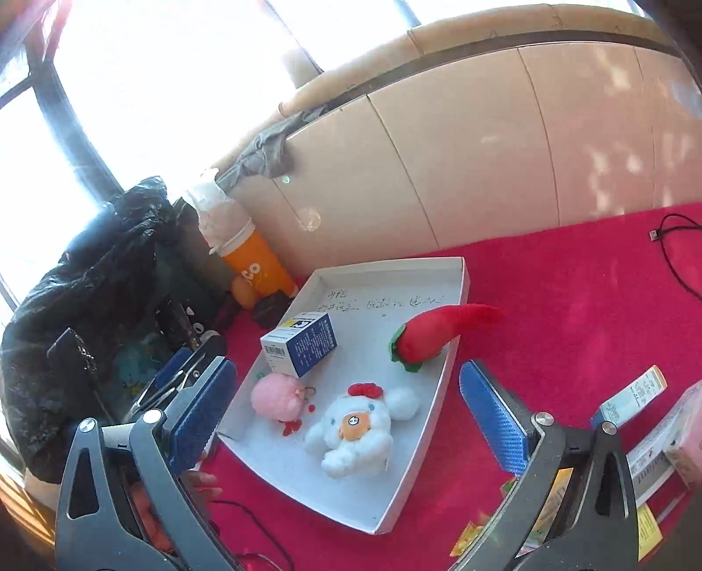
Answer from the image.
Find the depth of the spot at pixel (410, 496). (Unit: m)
0.182 m.
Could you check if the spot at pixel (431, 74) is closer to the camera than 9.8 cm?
No.
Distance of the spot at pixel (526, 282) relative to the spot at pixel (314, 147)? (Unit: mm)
327 mm.
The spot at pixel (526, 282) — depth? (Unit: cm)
27.2 cm.
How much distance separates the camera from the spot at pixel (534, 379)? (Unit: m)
0.197 m.
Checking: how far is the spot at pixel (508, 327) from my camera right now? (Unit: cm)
25.0 cm.
